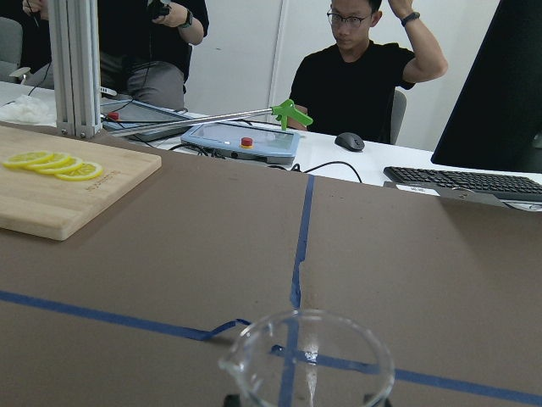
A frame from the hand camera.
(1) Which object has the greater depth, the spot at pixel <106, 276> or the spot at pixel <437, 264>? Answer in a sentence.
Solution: The spot at pixel <437, 264> is further.
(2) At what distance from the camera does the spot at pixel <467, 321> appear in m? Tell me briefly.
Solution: Close to 0.368 m.
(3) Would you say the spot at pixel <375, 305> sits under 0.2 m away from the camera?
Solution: No.
